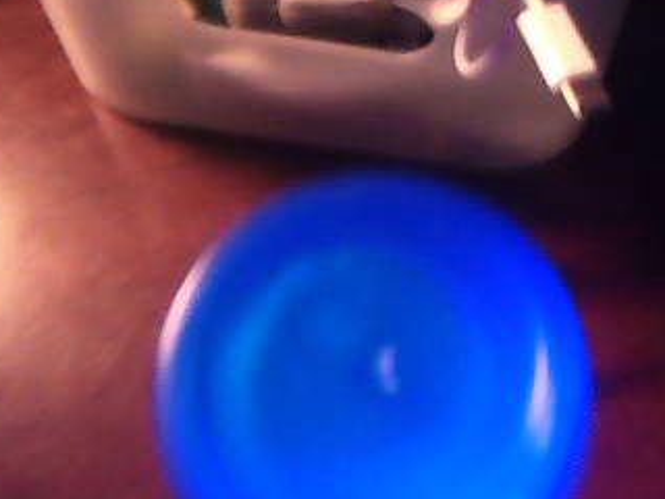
[request] Camera distance of the surface at (x=80, y=227)?
[reply] The distance from the camera to the surface at (x=80, y=227) comes out to 25.7 cm.
[request] Please identify which of the surface at (x=123, y=387) and the surface at (x=578, y=90) is nearest the camera.
[reply] Comparing the surface at (x=123, y=387) with the surface at (x=578, y=90), the nearer to the camera is the surface at (x=578, y=90).
[request] How far is the surface at (x=661, y=381) from me, looking through this camera?
[reply] In camera coordinates, the surface at (x=661, y=381) has a depth of 23.1 cm.
[request] How far is the surface at (x=73, y=119) from where the picture was taken?
[reply] Looking through the camera, the surface at (x=73, y=119) is about 27.2 cm away.
[request] Measure how far the surface at (x=65, y=448) and the surface at (x=80, y=227) are from each other.
[reply] A straight line from the surface at (x=65, y=448) to the surface at (x=80, y=227) would be 5.8 cm long.
[request] Estimate the real-world distance between the surface at (x=578, y=90) and the surface at (x=73, y=119).
[reply] A straight line from the surface at (x=578, y=90) to the surface at (x=73, y=119) would be 16.2 cm long.
[request] How far from the camera would you say the surface at (x=65, y=448) is?
[reply] Relative to the camera, the surface at (x=65, y=448) sits at a depth of 23.2 cm.
[request] In this image, is the surface at (x=497, y=46) over 10 cm away from the camera?
[reply] yes
